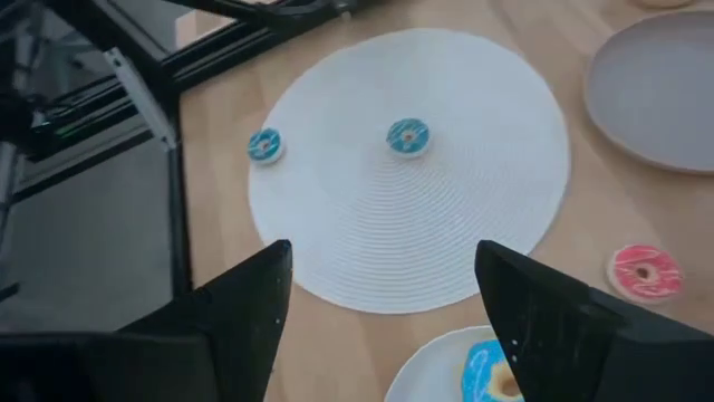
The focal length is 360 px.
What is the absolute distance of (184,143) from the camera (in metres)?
0.542

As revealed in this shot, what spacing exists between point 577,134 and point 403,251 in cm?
21.8

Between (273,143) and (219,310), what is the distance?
16.38 inches

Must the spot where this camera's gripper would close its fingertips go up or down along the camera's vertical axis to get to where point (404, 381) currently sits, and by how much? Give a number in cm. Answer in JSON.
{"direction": "down", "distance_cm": 14.0}

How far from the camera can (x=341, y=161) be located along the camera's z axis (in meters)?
0.442

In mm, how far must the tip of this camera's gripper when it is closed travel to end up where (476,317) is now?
262

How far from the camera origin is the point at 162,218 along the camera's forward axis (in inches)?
20.12

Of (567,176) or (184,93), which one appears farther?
(184,93)

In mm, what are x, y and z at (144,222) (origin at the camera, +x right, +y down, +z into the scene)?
(-977, 99, 1649)

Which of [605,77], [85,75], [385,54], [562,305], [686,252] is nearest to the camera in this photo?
[562,305]

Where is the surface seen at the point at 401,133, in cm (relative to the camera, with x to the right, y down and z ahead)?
(5.0, -7.7, 40.9)

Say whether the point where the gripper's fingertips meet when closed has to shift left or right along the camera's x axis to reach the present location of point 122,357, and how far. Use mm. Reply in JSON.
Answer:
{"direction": "left", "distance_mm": 36}

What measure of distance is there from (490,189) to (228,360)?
0.353m

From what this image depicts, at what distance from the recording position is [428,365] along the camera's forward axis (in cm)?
32.1

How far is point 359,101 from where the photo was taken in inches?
18.50

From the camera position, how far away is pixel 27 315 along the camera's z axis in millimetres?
1638

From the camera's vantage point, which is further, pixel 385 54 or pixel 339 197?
pixel 385 54

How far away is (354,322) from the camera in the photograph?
36.5 centimetres

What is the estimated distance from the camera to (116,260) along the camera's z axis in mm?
1608

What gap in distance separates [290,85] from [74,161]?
2070mm

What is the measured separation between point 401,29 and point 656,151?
1.100 ft

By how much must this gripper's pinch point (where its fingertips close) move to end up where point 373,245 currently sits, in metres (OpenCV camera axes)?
(0.007, 0.029, 0.280)

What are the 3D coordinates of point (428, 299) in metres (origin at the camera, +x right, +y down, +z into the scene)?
(0.070, 0.096, 0.351)

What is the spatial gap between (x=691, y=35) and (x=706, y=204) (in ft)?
0.615

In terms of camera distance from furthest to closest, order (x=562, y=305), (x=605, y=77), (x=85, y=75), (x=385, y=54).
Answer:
(x=85, y=75) > (x=385, y=54) > (x=605, y=77) > (x=562, y=305)

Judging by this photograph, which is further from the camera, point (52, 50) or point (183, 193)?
point (52, 50)

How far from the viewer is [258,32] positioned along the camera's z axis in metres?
0.557
